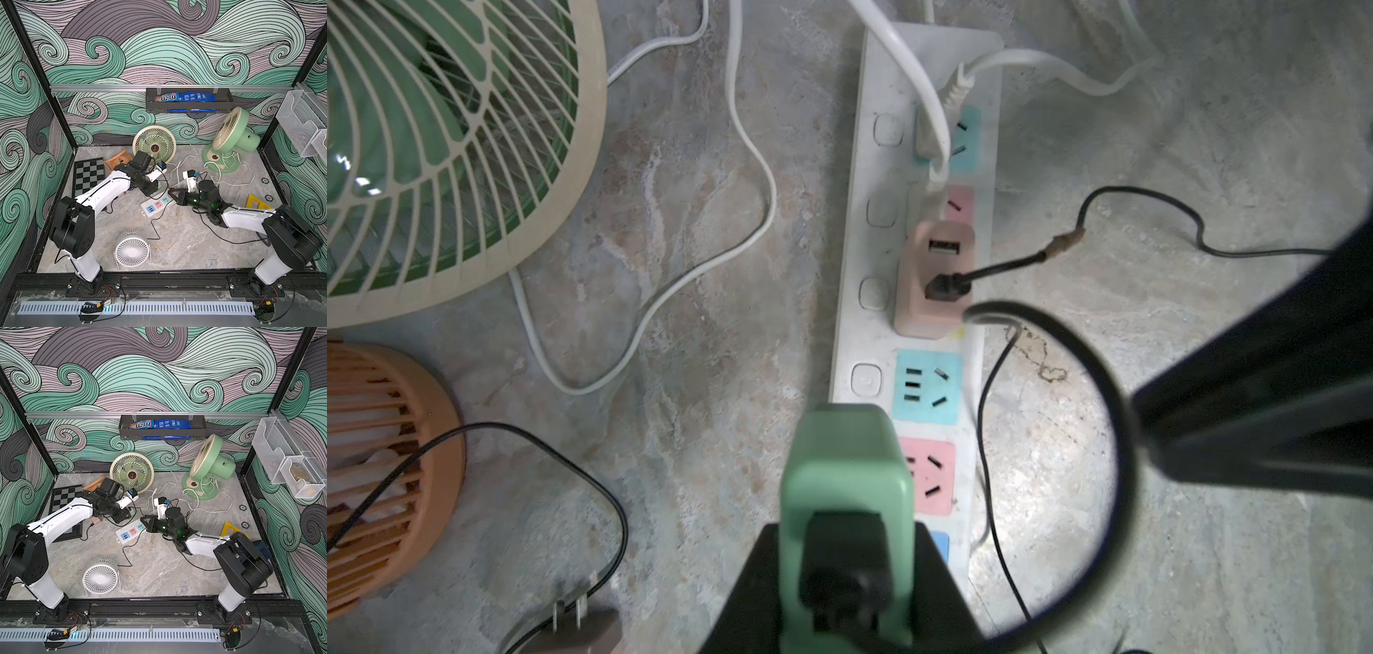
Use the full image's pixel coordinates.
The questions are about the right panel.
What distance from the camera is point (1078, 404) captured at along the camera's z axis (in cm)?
21.5

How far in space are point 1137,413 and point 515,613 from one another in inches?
12.30

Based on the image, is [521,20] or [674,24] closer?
[521,20]

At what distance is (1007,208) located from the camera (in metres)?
0.222

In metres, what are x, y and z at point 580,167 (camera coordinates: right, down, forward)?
(-0.139, -0.080, 0.193)

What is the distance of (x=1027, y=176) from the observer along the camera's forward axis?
22.3cm

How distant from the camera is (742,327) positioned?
21.7 cm

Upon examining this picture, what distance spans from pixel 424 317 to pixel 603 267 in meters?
0.107

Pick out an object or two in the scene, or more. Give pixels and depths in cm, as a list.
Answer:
- pink adapter (921, 315): 15.1 cm
- green plug adapter (844, 458): 6.9 cm
- white power strip (873, 243): 19.1 cm

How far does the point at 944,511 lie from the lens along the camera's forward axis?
0.183 metres

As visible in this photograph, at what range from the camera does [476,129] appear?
0.153 metres

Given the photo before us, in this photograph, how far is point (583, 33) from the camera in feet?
0.566

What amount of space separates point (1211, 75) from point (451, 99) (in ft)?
1.341

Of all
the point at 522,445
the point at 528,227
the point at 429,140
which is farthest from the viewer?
the point at 522,445

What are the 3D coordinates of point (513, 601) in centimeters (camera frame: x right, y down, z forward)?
(-18.9, 14.5, 20.8)

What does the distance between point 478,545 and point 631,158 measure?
0.229 m

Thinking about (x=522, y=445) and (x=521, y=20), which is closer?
(x=521, y=20)

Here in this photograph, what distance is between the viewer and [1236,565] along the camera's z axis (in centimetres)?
20.7
